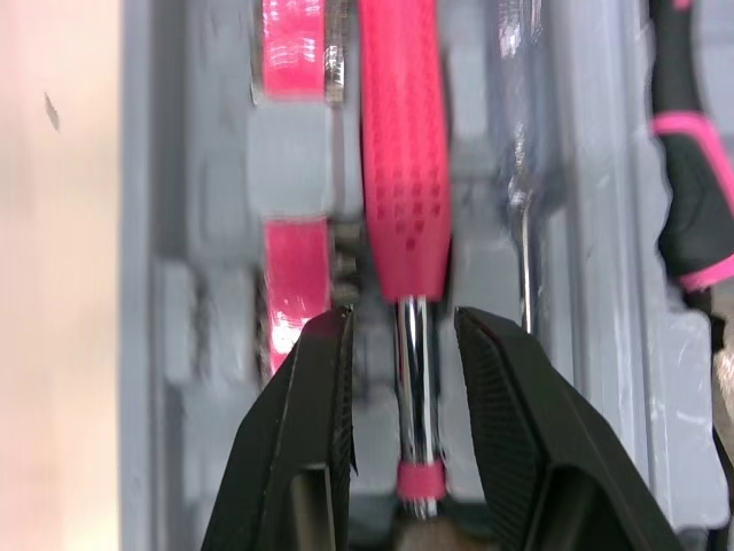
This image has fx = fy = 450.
How much farther away does the point at (381,421) sit than the point at (551,520) (inches)? A rough figure will do. Answer in JSON.
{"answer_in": 2}

Find the distance between the point at (502,249) and the camera. Use inches. A rough figure will do. Answer in JSON.
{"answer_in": 5}

Is the distance from the camera to the point at (169,284) greater than the distance to the point at (59,287)? Answer in JSON.
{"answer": false}

